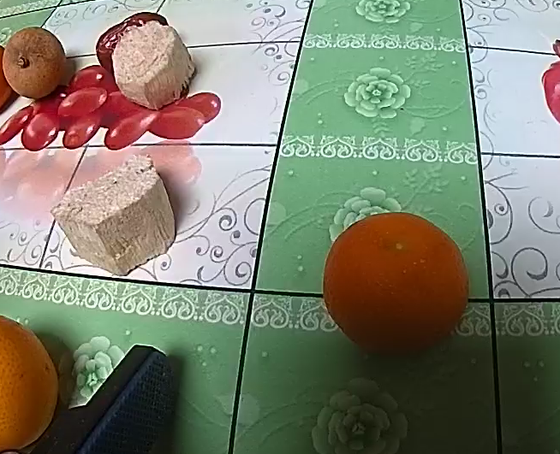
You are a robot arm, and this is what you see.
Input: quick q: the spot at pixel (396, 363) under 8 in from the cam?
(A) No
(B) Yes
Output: B
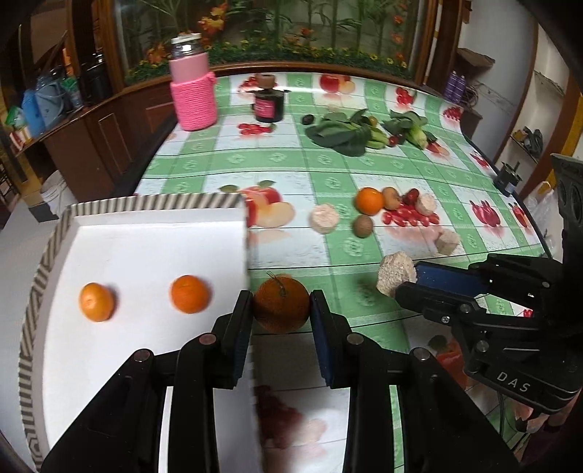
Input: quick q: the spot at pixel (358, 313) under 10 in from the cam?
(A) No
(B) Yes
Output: B
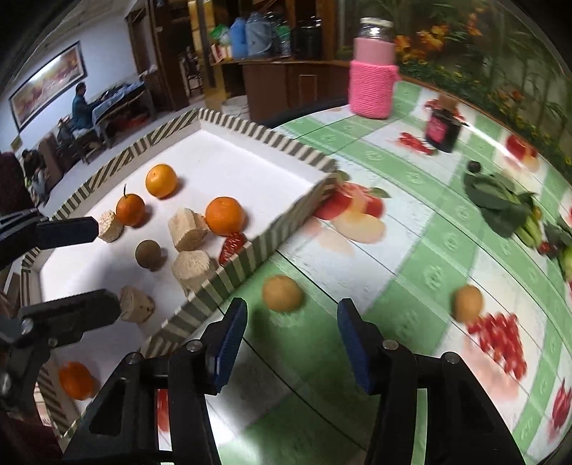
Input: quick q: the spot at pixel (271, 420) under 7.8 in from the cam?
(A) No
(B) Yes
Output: B
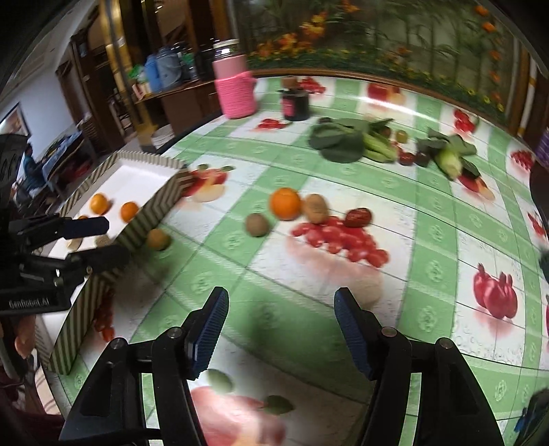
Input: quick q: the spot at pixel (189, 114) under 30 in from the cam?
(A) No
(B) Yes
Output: A
